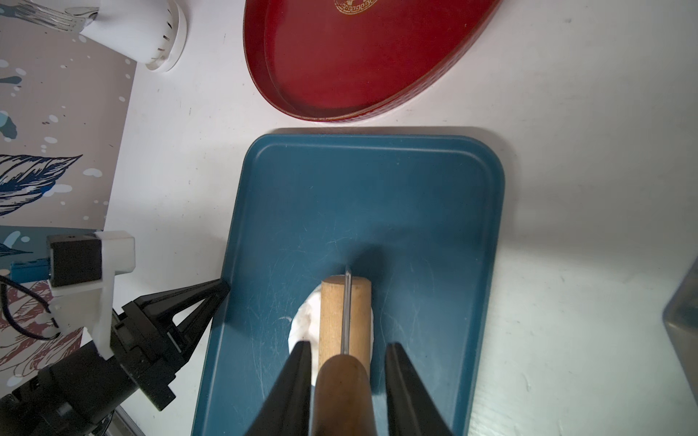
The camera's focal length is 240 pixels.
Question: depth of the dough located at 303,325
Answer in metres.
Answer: 0.205 m

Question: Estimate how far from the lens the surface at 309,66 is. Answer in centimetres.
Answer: 27.3 cm

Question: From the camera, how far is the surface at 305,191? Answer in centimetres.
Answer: 25.6 cm

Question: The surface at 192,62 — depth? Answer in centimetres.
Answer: 39.6 cm

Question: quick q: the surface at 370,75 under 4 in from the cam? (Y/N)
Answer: N

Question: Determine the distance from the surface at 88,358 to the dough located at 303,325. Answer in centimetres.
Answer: 18.2 cm

